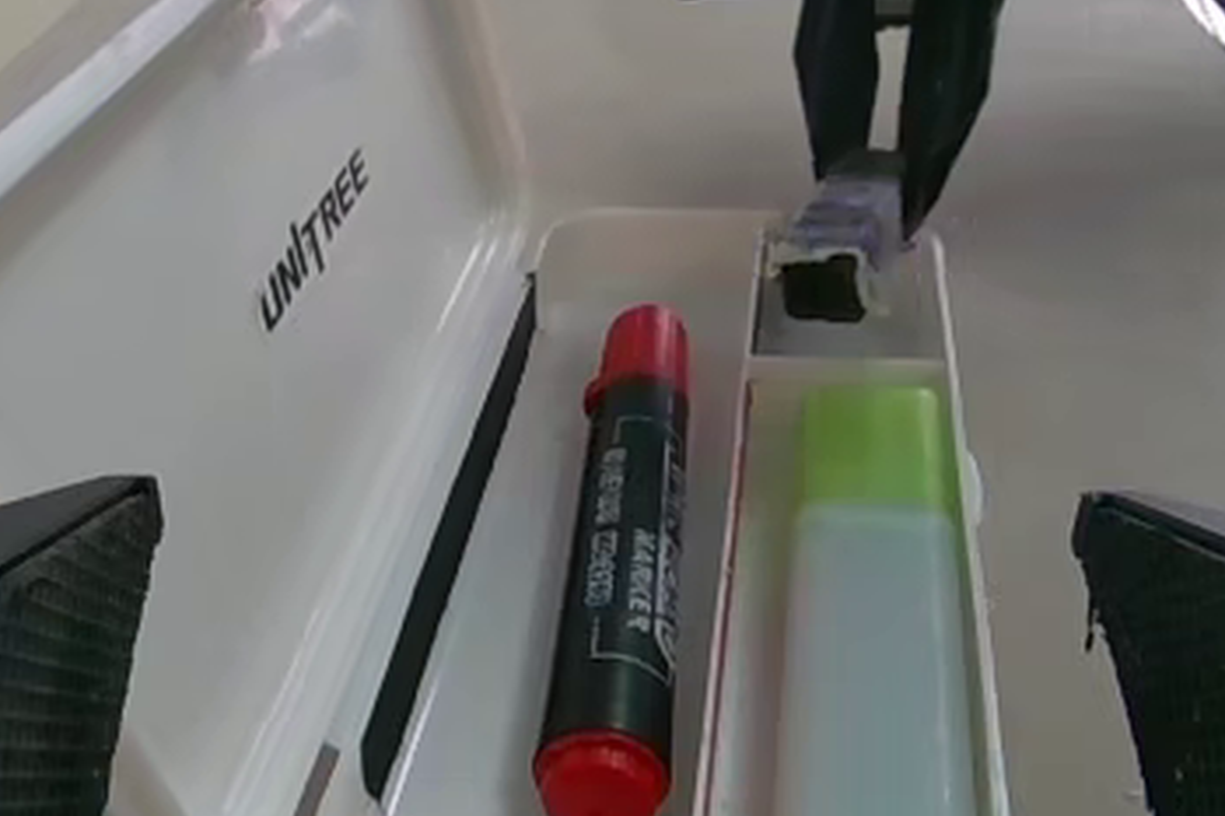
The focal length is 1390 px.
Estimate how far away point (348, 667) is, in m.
0.209
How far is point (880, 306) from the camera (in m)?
0.280
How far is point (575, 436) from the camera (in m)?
0.259
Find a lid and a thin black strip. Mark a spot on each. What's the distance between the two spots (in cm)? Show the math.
Lid: at (873, 443), depth ≈ 24.0 cm
Thin black strip: at (432, 597), depth ≈ 22.3 cm
Offset in the image plane ≈ 7.9 cm
Depth offset = 24.0 − 22.3 = 1.7 cm
Straight-line distance = √(offset in the image plane² + depth offset²) = √(7.9² + 1.7²) = 8.1 cm
